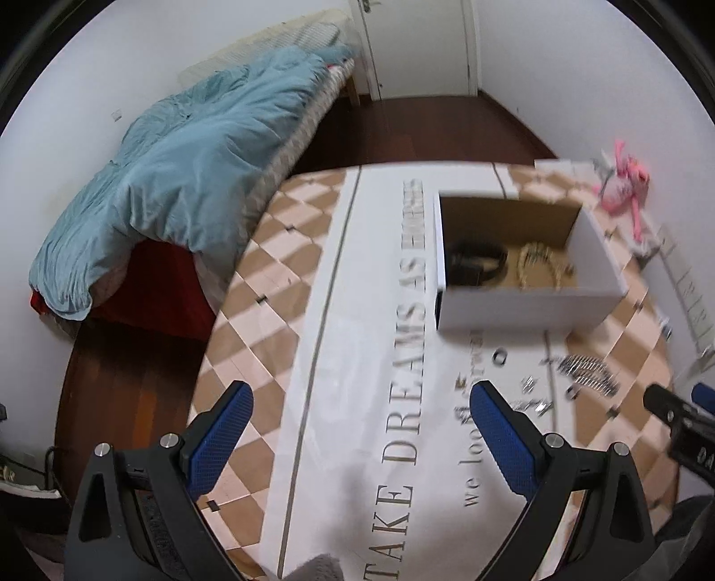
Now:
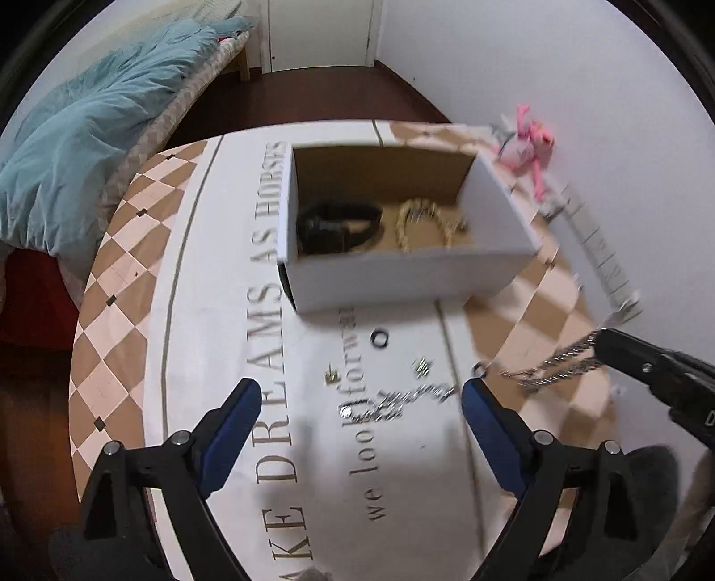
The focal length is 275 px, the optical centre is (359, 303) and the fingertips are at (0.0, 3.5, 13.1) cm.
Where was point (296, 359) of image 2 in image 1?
[433, 367]
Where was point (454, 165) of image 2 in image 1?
[564, 215]
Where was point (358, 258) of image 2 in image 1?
[493, 291]
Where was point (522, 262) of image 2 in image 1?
[613, 303]
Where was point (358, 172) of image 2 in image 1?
[490, 219]
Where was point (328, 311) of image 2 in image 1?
[462, 331]
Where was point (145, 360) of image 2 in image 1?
[296, 353]
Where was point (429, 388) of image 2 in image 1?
[531, 402]
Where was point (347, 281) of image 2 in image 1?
[485, 308]
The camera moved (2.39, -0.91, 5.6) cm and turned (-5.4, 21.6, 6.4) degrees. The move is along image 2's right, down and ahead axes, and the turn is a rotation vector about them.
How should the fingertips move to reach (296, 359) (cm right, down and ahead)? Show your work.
Same point in image 1: (433, 367)
Lens distortion: too large to triangulate
Depth ≈ 18.9 cm
Right of the camera ≈ -4.5 cm
Down from the camera ≈ 4.0 cm
From the fingertips = (right, down, depth) - fingertips = (-4.5, 4.0, 18.9) - (0.0, 3.5, 13.1) = (-4.5, 0.5, 5.8) cm
If I closed now, would that point be between the fingertips? no
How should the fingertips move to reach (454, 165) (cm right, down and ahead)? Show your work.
Same point in image 1: (564, 215)
Lens distortion: too large to triangulate
Depth ≈ 22.8 cm
Right of the camera ≈ 9.1 cm
Down from the camera ≈ -13.3 cm
From the fingertips = (right, down, depth) - fingertips = (9.1, -13.3, 22.8) - (0.0, 3.5, 13.1) = (9.1, -16.8, 9.7) cm
If I closed now, would that point be between the fingertips? no
